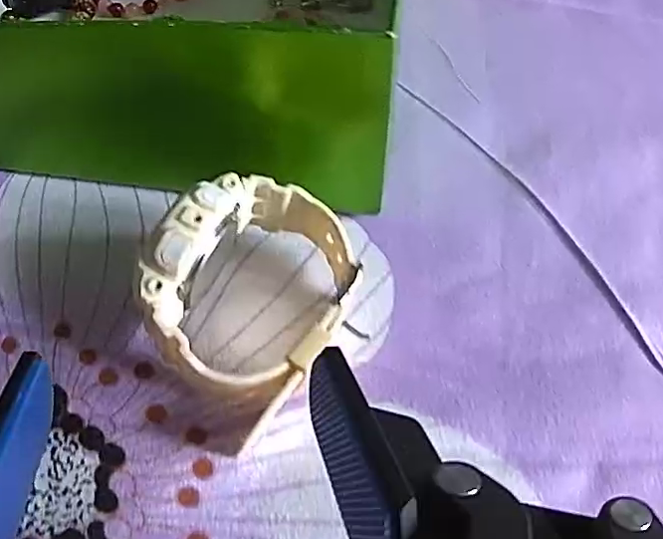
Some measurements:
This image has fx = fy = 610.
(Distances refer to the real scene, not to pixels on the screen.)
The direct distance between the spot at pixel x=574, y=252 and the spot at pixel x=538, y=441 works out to three inches.
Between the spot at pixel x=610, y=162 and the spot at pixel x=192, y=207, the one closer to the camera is the spot at pixel x=192, y=207.
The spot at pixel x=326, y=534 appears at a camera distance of six inches.
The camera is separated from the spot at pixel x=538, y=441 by seven inches.
